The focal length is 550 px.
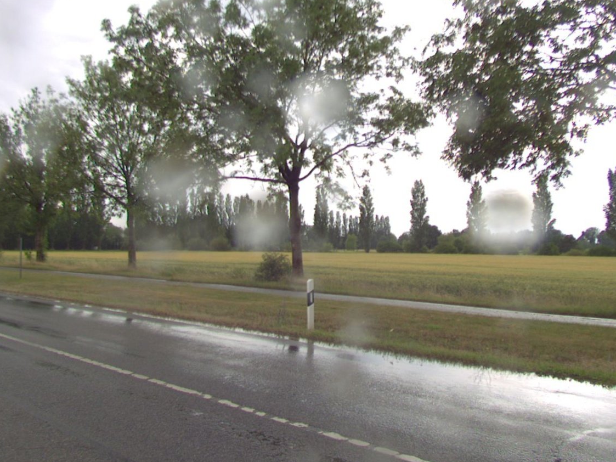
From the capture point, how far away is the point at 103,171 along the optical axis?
1290 inches

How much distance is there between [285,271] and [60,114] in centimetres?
1569

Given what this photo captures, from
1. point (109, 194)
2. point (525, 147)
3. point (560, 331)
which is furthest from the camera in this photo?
point (109, 194)

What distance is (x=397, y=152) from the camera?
23.9m

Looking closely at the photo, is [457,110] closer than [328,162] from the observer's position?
Yes

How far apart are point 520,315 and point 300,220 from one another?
37.3 feet

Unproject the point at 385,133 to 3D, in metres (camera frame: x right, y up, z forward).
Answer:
(3.01, 3.71, 21.36)

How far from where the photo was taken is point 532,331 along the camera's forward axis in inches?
407

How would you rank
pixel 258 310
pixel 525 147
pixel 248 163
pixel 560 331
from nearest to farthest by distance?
1. pixel 560 331
2. pixel 525 147
3. pixel 258 310
4. pixel 248 163

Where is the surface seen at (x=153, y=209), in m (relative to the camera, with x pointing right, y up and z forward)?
(-9.21, 1.26, 32.75)

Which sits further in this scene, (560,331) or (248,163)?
(248,163)

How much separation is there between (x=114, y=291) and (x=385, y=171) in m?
13.0

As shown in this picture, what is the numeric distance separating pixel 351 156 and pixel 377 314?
12811mm

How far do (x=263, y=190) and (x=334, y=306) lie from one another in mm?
13434

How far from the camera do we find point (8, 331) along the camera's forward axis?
9.27 metres

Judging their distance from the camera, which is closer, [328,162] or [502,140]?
[502,140]

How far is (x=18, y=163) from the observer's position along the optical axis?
122ft

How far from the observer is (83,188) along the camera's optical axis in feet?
97.2

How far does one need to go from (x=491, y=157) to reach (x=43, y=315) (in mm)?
10922

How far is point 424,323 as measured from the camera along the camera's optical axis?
11.5m

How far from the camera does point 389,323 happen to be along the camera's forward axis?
11.5m

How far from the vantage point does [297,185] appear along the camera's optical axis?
23.0 meters

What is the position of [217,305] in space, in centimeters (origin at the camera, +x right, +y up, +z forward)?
(-243, -196, 1471)
